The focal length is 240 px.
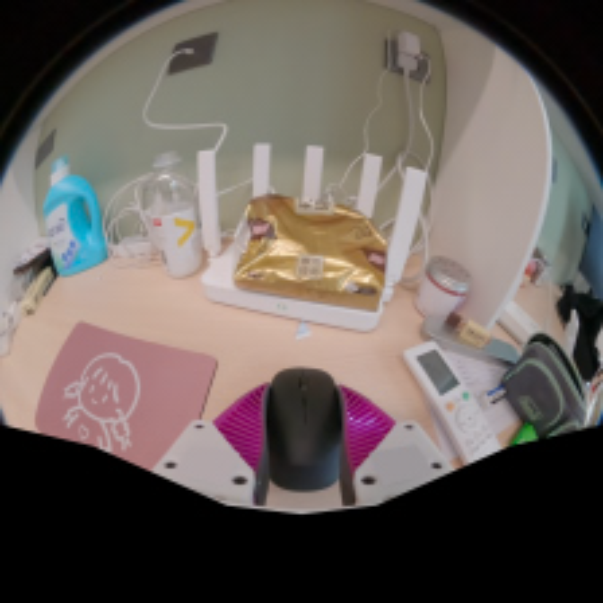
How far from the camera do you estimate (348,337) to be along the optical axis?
26.3 centimetres

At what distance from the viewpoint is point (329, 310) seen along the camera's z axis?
254 mm

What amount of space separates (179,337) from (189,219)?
15.8 centimetres

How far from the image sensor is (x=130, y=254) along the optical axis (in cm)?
36.1

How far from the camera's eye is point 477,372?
8.69 inches

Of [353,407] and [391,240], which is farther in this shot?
[391,240]

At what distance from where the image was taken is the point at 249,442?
0.087 metres

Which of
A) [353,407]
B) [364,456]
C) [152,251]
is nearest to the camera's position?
[364,456]

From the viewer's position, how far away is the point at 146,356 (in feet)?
0.701

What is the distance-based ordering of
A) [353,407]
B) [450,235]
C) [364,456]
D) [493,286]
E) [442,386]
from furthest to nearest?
[450,235] > [493,286] > [442,386] > [353,407] > [364,456]

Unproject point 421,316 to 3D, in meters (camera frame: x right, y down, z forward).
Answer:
(0.166, 0.022, 0.298)

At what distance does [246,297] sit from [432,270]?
0.233 meters

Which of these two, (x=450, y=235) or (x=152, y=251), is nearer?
(x=450, y=235)

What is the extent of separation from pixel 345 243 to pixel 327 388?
0.466 feet

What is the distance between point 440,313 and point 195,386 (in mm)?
300

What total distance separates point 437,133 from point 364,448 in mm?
473

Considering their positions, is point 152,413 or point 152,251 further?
point 152,251

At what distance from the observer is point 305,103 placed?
276 mm

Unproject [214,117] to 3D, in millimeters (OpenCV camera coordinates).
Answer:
(-147, -307, 280)

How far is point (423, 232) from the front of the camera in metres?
0.379

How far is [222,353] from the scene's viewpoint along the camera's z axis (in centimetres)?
23.2

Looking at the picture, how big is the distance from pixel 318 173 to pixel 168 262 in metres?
0.246

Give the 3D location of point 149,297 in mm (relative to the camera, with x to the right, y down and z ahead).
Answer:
(-219, -5, 288)
